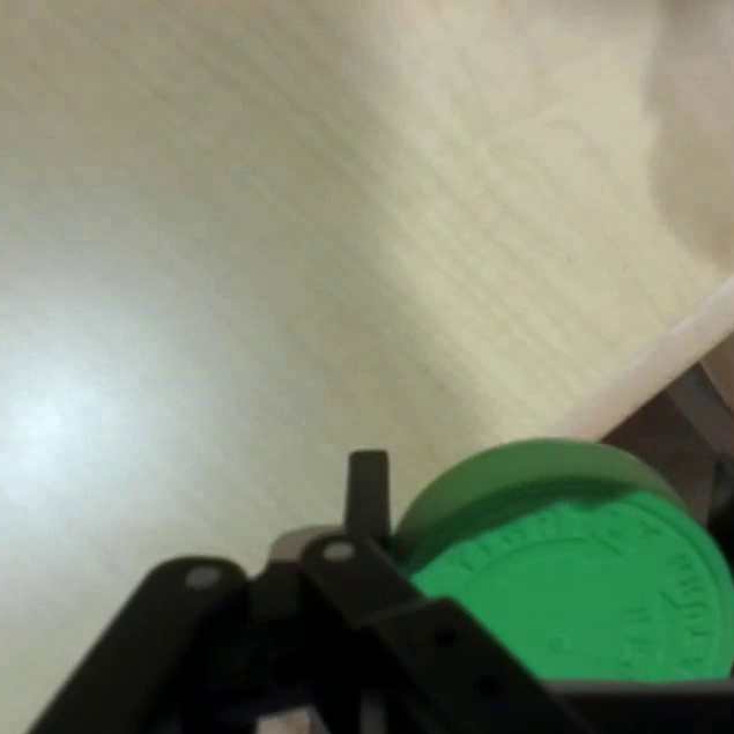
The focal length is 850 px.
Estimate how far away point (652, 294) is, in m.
0.32
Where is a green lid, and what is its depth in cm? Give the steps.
Pixel: (549, 533)
Edge pixels: (452, 468), (729, 671)
Size in pixels = sqrt((729 - 452)^2 + (671 - 468)^2) = 343 px
Physical size ≈ 6.2 cm
Distance from the camera = focal length * physical size / size in pixels = 850 * 6.2 / 343 = 15.4 cm
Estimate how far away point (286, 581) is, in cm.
12.2
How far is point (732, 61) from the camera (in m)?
0.29
